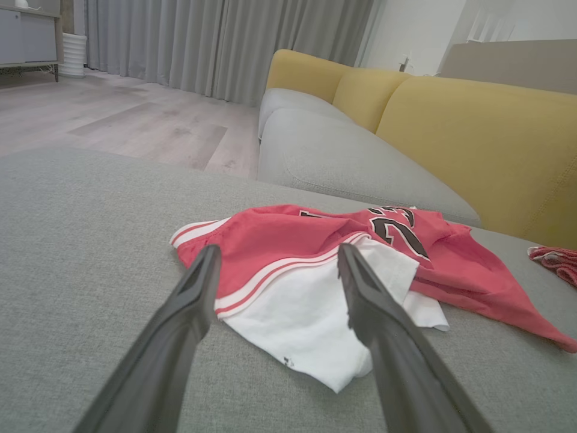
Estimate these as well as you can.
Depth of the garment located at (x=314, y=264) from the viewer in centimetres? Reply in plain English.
It's about 25.0 cm away.
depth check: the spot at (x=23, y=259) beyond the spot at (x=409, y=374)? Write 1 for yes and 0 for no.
1
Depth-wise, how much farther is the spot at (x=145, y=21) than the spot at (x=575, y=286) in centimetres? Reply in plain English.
About 279.1 cm further away.
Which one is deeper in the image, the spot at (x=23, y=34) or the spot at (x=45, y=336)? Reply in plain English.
The spot at (x=23, y=34), it's more distant.
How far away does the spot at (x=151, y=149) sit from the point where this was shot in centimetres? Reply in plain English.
I'd say 154.9 cm.
